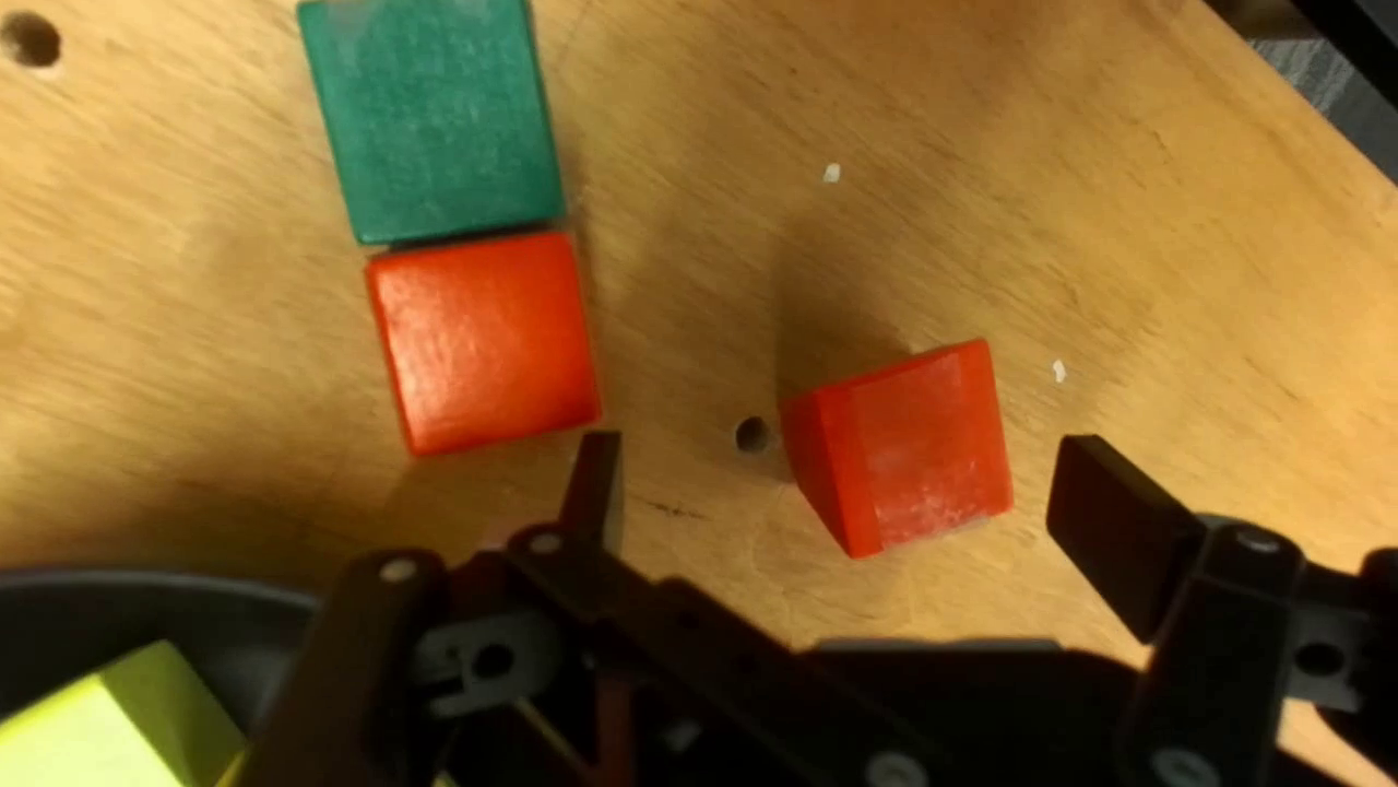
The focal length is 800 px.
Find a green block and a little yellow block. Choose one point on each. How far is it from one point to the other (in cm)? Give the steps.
Green block: pixel (424, 63), depth ~ 13.5 cm
Little yellow block: pixel (133, 728), depth ~ 13.9 cm
Offset in the image plane ~ 12.5 cm
Depth offset = 13.9 - 13.5 = 0.4 cm
Straight-line distance = sqrt(offset in the image plane**2 + depth offset**2) = sqrt(12.5**2 + 0.4**2) = 12.5 cm
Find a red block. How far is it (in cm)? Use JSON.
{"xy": [896, 433], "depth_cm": 16.0}
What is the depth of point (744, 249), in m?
0.185
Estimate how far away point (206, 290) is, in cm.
15.8
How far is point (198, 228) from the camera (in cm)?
15.5
